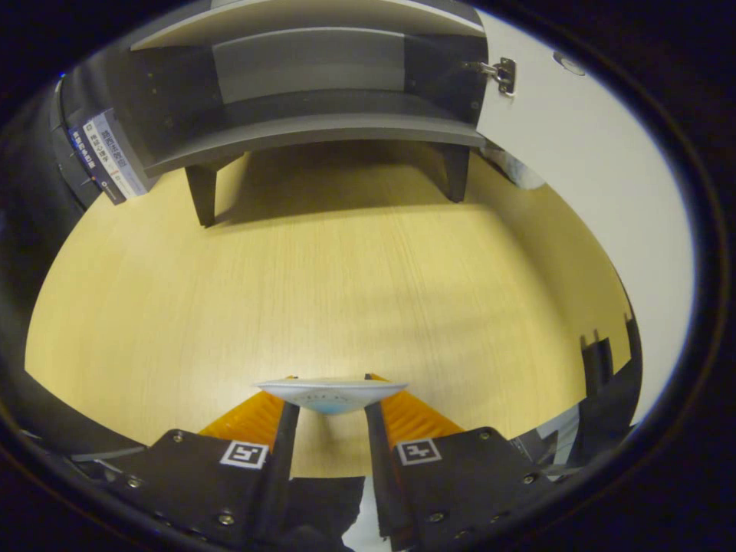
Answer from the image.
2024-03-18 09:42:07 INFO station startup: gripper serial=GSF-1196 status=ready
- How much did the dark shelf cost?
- I can't tell the shelf's price from a photo.
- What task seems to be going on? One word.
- Grasping
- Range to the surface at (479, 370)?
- 18.0 centimetres
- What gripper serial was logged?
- The logged gripper serial is GSF-1196.
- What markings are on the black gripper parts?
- Black-and-white square tags
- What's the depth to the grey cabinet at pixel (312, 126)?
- 18.1 centimetres
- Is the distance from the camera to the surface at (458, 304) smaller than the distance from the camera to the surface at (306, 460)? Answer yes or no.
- no
